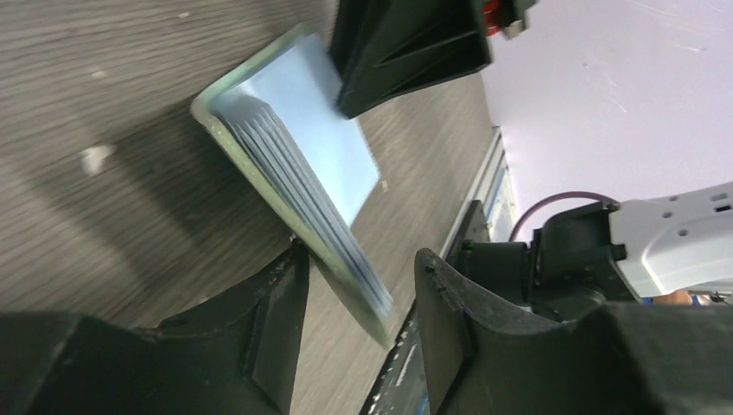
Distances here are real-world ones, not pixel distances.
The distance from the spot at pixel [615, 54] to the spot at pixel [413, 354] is 18.6 inches.
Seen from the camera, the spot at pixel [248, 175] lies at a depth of 4.6 inches.
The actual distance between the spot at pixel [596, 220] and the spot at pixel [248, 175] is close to 11.8 inches.
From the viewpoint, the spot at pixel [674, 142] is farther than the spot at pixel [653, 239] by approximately 9.9 inches.
